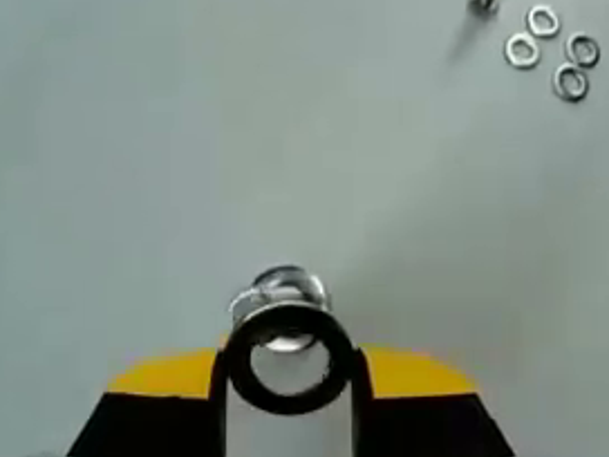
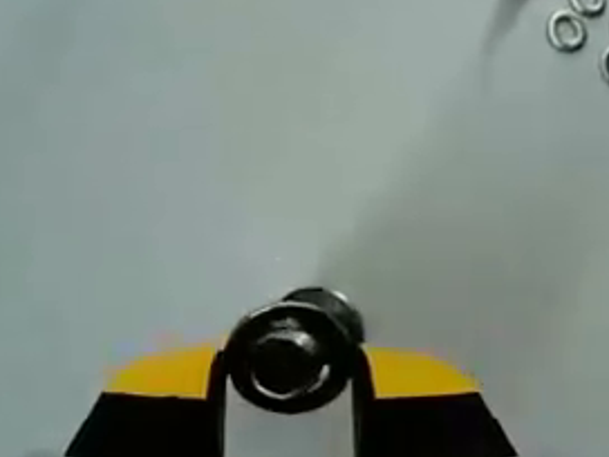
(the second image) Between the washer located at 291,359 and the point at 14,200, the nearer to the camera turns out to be the washer located at 291,359.
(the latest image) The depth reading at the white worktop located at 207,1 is 8 inches.
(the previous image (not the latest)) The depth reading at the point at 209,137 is 9 inches.
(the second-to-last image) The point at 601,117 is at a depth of 8 inches.
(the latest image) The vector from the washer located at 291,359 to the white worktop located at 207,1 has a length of 7 inches.
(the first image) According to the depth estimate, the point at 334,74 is 9 inches from the camera.
